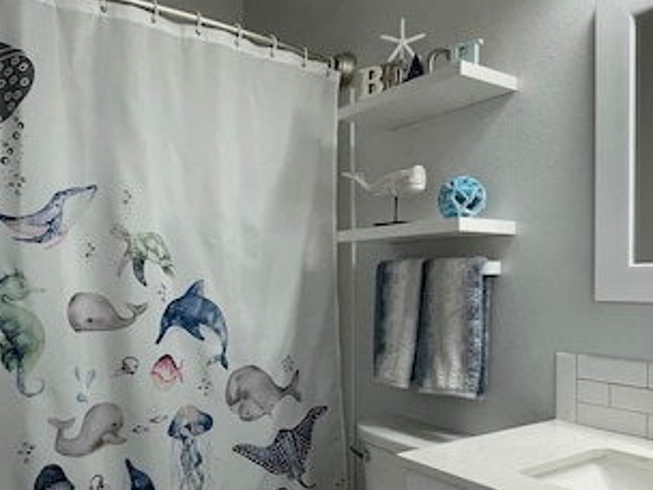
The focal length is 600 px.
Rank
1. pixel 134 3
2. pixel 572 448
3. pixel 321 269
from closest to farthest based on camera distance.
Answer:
pixel 572 448 → pixel 134 3 → pixel 321 269

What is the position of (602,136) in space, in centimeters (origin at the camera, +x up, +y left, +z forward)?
(22, -58, 122)

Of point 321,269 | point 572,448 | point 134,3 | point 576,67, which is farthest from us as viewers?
point 321,269

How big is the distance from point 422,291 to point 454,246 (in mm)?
159

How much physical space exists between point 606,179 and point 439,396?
720 millimetres

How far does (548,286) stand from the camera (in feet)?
4.38

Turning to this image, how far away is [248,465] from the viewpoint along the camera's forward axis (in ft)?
5.62

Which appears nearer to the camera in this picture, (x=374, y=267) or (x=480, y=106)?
(x=480, y=106)

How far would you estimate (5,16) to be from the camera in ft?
4.75

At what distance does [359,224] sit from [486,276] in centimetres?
57

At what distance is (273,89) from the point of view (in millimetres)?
1841

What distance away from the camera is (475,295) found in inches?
55.0

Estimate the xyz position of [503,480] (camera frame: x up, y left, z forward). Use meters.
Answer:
(-0.37, -0.28, 0.90)

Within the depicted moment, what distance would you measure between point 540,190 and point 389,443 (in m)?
0.73

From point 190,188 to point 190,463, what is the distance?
75 centimetres

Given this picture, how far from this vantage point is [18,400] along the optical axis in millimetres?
1395

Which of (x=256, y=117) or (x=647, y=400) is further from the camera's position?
(x=256, y=117)

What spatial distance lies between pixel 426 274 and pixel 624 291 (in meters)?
0.49

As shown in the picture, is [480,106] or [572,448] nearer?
[572,448]

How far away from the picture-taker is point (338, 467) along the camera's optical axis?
1891 millimetres

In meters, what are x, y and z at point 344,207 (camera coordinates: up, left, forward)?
(0.12, -0.07, 1.98)

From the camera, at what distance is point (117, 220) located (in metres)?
1.55

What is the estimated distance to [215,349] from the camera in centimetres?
168
